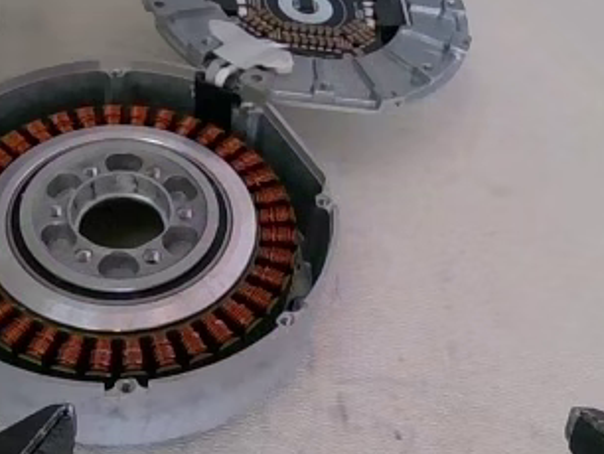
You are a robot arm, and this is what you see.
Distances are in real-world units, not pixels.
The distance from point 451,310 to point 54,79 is 11.0 cm.
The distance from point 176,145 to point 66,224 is 3.4 cm.
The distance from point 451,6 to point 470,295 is 8.6 cm.
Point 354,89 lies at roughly 19.9 cm from the camera.
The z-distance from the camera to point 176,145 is 17.9 cm.
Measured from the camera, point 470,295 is 19.9 cm away.
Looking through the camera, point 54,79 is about 18.3 cm away.
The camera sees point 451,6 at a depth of 23.4 cm.
